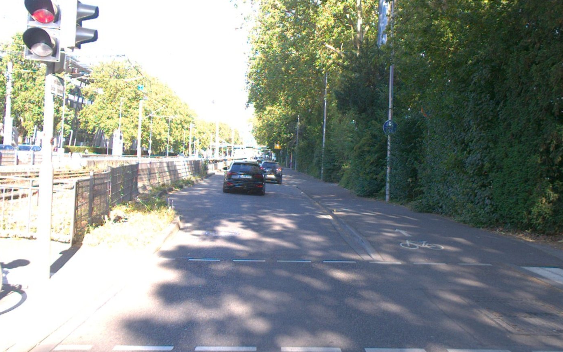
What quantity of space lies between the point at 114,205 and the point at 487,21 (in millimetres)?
9666

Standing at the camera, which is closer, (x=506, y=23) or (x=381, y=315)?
(x=381, y=315)

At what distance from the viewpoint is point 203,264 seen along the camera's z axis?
31.6 ft

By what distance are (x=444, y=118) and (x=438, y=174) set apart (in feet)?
5.49

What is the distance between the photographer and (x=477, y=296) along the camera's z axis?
7690 millimetres

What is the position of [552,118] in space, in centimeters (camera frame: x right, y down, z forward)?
(517, -105, 1248)

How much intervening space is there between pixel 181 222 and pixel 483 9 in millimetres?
8461

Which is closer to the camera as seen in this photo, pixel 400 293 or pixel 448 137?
pixel 400 293

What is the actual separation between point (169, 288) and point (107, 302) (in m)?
0.89

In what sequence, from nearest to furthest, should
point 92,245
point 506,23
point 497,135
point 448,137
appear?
1. point 92,245
2. point 506,23
3. point 497,135
4. point 448,137

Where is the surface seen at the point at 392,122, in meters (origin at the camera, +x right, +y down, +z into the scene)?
(4.47, -2.07, 26.34)

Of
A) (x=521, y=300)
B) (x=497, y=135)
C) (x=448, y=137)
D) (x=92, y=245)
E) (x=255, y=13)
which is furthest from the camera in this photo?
(x=255, y=13)

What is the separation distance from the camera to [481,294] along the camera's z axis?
25.5ft

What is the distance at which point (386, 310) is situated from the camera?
6.80 meters

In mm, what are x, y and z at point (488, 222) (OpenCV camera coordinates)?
(4757, 1029, 15085)

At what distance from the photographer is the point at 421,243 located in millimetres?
11708

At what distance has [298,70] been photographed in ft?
184

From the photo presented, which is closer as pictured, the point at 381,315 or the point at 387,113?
the point at 381,315

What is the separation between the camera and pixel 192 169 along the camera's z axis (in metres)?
40.4

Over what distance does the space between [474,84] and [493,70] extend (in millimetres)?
1869

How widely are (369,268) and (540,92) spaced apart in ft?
20.0

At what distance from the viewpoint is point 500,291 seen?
798 cm

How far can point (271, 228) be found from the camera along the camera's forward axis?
48.9 ft
